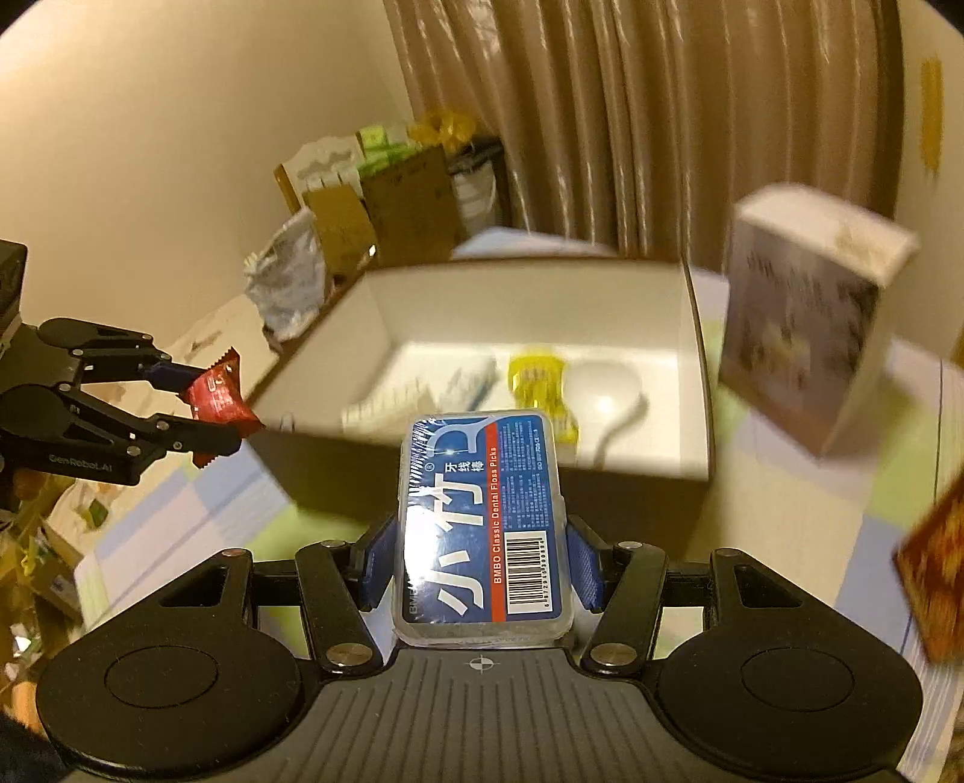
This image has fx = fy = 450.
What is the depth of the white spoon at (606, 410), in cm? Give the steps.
Real size: about 6.6 cm
Endpoints: (575, 417), (646, 402)
Apparent size = sqrt((646 - 575)^2 + (417 - 402)^2) = 73 px
Depth = focal length * real size / apparent size = 450 * 6.6 / 73 = 40.7 cm
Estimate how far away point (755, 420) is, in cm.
36.3
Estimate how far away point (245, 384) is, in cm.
110.9
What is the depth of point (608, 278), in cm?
40.5
